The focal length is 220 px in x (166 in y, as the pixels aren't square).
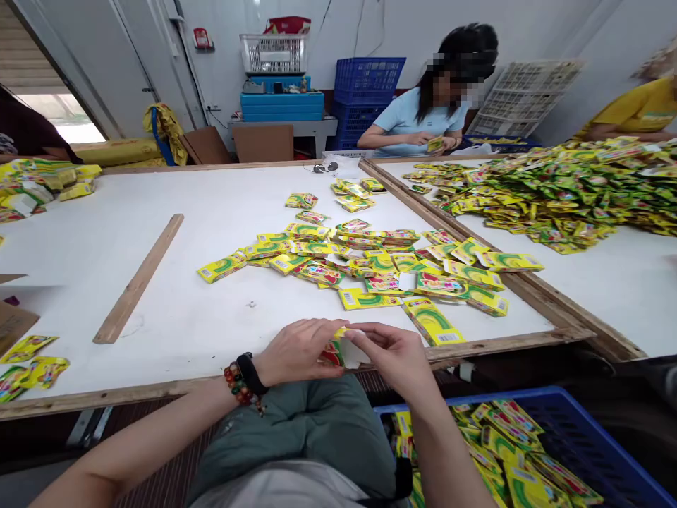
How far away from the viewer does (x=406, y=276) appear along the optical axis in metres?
0.511

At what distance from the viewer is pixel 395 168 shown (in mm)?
1694

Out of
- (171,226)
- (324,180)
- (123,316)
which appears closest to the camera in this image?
(123,316)

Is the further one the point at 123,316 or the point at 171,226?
the point at 171,226

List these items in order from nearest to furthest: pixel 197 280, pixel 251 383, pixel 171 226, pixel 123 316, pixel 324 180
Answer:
pixel 251 383 → pixel 123 316 → pixel 197 280 → pixel 171 226 → pixel 324 180

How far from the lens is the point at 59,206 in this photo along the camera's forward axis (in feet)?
1.960

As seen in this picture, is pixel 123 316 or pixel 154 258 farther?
pixel 154 258

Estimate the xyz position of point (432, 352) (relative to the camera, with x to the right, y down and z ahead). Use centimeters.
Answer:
(14.8, 21.4, 40.2)

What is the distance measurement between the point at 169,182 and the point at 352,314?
985mm

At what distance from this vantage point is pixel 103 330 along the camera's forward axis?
31.5cm

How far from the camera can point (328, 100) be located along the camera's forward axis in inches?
88.04

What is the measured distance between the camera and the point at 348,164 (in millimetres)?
1128

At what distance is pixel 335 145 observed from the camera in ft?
8.137

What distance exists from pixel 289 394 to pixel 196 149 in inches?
97.58

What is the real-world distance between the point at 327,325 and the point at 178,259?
1.505 ft

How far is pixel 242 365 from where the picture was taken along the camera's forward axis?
0.272 metres

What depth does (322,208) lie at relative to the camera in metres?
0.763

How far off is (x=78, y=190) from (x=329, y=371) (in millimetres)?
1142

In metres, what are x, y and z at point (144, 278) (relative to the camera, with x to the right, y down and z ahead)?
(-0.442, 0.076, 0.424)

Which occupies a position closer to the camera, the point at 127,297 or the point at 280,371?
the point at 280,371

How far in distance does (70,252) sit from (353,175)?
3.562 ft

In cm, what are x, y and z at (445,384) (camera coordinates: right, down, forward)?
(42.4, 71.5, 102.3)

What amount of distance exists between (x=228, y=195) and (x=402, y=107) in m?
0.990
